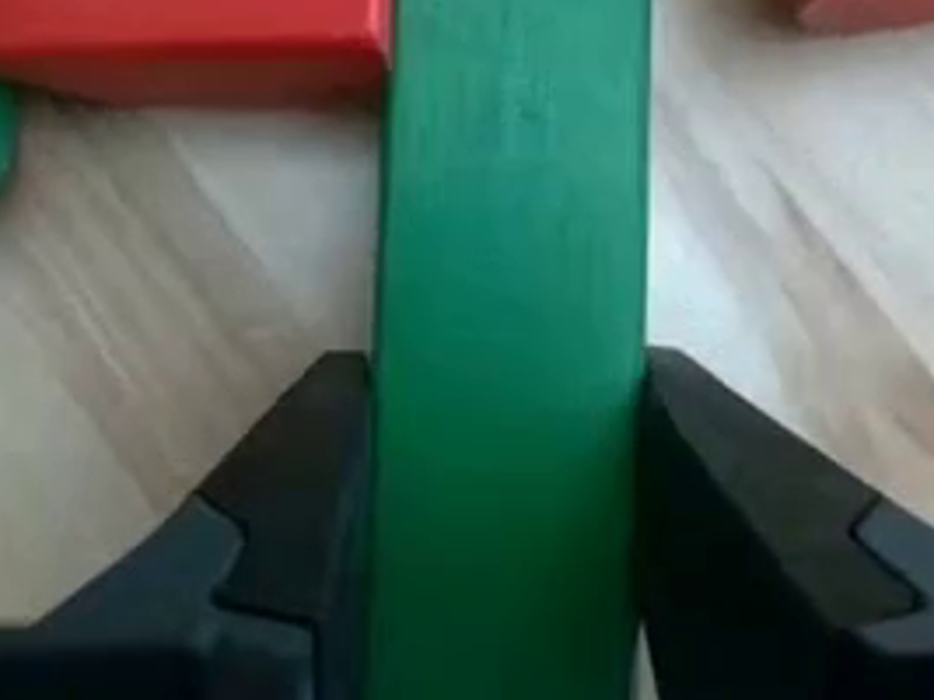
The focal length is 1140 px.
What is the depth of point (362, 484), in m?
0.083
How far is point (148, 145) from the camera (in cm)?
11.2
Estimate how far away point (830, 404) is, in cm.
11.0
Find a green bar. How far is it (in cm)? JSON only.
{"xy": [501, 337], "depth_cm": 9.7}
